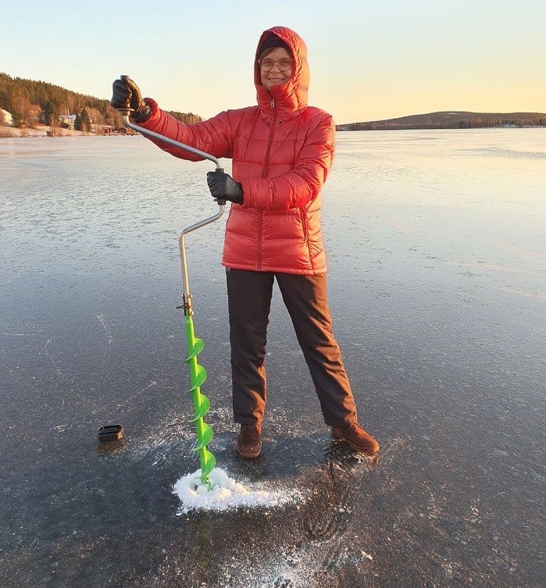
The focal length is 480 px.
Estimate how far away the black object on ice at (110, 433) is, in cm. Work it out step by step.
Edge pixels: (97, 434), (123, 432)
Actual size ~ 14.7 cm
Apparent size = sqrt((123 - 97)**2 + (434 - 432)**2) = 26 px
Distance = focal length * actual size / apparent size = 480 * 14.7 / 26 = 271.4 cm
